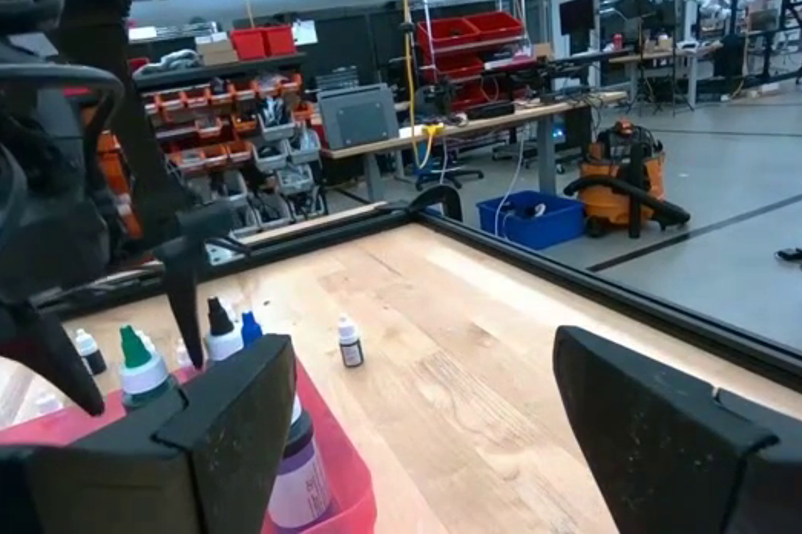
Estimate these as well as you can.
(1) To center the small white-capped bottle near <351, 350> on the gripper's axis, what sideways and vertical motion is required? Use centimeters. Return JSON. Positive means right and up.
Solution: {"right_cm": -3.5, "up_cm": -17.2}
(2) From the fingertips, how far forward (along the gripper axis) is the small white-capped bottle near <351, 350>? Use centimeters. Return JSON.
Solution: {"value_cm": 28.4}
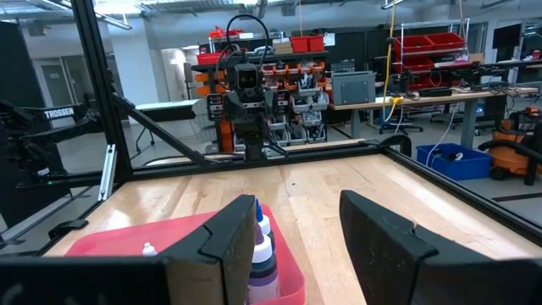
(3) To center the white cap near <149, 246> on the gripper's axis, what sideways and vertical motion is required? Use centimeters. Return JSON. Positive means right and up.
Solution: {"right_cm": -17.0, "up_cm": -18.2}
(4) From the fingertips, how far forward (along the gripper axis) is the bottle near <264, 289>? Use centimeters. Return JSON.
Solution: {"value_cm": 9.7}
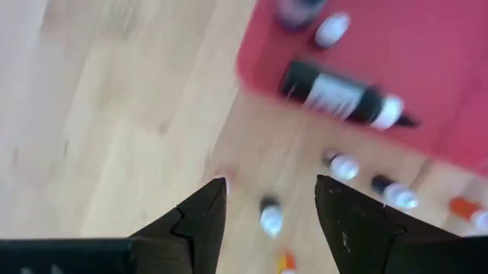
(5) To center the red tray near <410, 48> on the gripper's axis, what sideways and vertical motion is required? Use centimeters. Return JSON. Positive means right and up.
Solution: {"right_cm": 13.5, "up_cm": 5.7}
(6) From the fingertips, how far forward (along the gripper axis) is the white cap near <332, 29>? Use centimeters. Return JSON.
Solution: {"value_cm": 11.8}
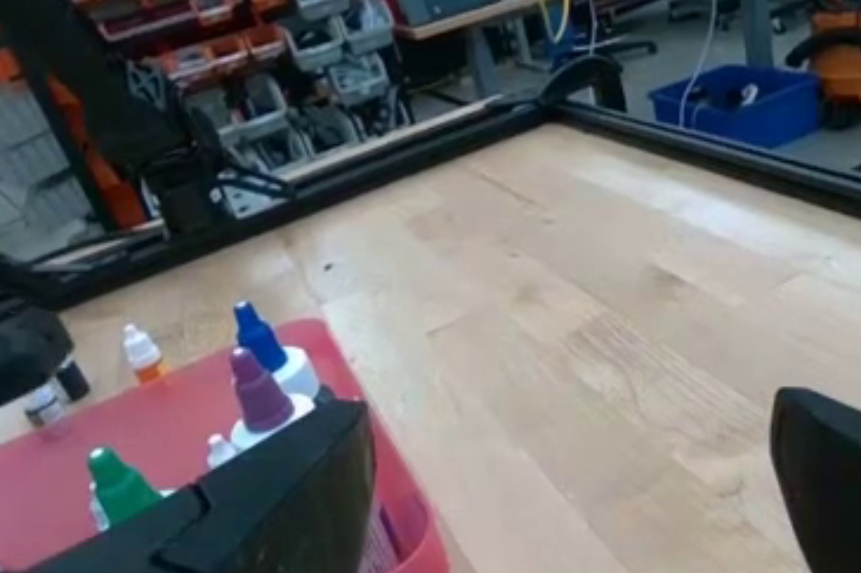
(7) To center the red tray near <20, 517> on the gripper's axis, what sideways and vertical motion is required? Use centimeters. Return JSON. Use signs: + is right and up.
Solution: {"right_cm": -22.3, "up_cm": -15.7}
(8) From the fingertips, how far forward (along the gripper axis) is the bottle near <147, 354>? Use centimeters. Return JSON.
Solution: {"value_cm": 31.6}
